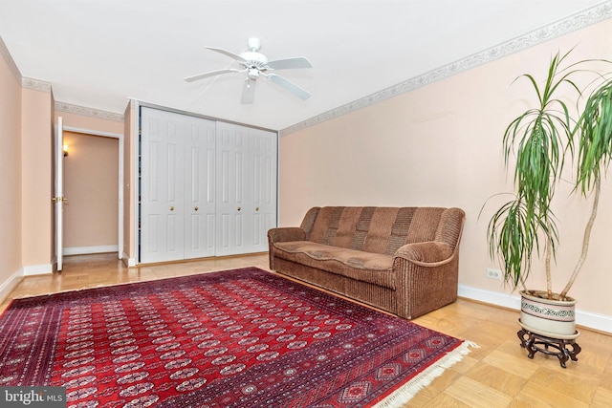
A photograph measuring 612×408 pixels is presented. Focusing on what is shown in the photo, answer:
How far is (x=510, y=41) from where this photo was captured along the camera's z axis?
2670 mm

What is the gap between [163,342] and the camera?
195 cm

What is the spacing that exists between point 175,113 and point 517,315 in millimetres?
5240

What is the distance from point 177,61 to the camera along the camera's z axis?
10.4 feet

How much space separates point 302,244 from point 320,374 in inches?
92.1

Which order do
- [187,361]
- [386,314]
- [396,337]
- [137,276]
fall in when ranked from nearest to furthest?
1. [187,361]
2. [396,337]
3. [386,314]
4. [137,276]

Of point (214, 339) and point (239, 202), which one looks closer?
point (214, 339)

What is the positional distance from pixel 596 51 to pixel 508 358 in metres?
2.41

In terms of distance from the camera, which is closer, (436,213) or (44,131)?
(436,213)

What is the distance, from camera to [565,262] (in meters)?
2.37

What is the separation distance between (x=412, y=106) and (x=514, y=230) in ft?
7.06

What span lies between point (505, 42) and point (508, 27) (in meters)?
0.24

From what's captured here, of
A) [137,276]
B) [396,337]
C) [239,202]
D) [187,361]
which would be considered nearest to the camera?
[187,361]

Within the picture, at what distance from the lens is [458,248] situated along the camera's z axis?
2.83 metres

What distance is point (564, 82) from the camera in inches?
93.3

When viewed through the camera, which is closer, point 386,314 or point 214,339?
point 214,339

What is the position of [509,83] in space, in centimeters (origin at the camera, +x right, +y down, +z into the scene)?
(191, -113, 269)

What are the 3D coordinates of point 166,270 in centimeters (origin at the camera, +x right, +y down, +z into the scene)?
(-203, 97, 416)

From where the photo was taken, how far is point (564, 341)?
1730 mm

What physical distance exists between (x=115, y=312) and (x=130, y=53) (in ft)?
8.47

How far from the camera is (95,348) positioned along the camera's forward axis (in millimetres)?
1852

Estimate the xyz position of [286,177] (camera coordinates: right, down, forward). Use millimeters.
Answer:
(-400, -546, 5828)

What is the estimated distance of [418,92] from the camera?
3.45 metres
